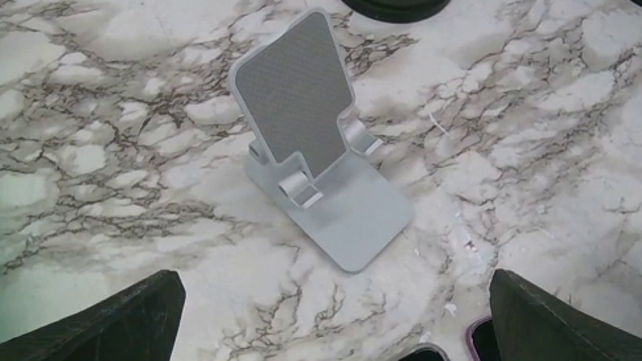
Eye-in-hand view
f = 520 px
sideways offset the small grey stand near column 292, row 90 vs gripper
Use inches. Answer in a sentence. With respect to the gripper tips, the lateral displacement of the small grey stand near column 292, row 90 is 1.1 inches to the left.
What forward distance along the gripper's axis separates the fingertips from the small grey stand near column 292, row 90? Use inches. Answer in a sentence. Depth-wise, along the approach, the small grey stand near column 292, row 90 lies in front of the fingers by 5.6 inches.
